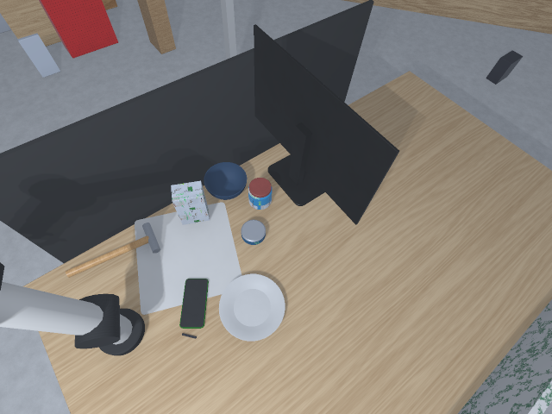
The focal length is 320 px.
Question: Does the bowl @ (225, 180) sit beyond the 49 centimetres mark from the camera?
Answer: yes

Question: I'd like to know the distance between the phone @ (194, 304) and the bowl @ (225, 180).
Answer: approximately 47.2 centimetres

Question: So how far is the hammer @ (119, 251) from pixel (294, 155)?
Answer: approximately 66.8 centimetres

Question: Looking at this photo, what's the depth of pixel (335, 198)?
Answer: approximately 109.5 centimetres

Question: Report the depth value at the phone @ (194, 304).
Answer: approximately 98.9 centimetres

Question: I want to know how far pixel (279, 151) is from the camera.
Answer: approximately 132.5 centimetres

Question: How far would I have to move to get from pixel (235, 322) to the box @ (190, 202) in a straight line?
Answer: approximately 39.8 centimetres

Question: Give an estimate of the distance between pixel (253, 313) and pixel (335, 198).
Answer: approximately 46.2 centimetres

